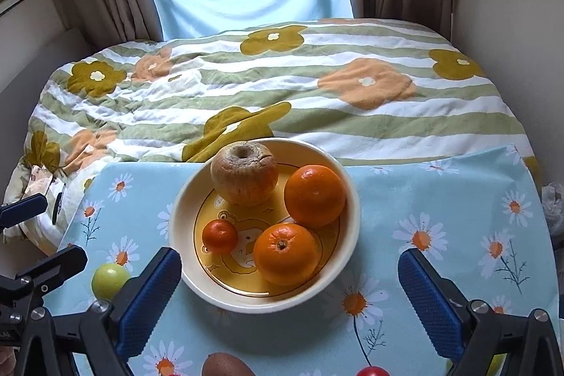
Operator: With pixel x growing to the right, is the x of the wrinkled apple at (244, 179) minus the x of the green apple at (110, 280) positive or negative?
Robot: Positive
Operator: If the green apple at (110, 280) were slid straight toward the small mandarin at (219, 236), would it move left or right across the image?
Robot: Right
Operator: With y growing downward, would a filter keeping objects whose y is greater than the y of the green apple at (110, 280) keep the wrinkled apple at (244, 179)?
Robot: No
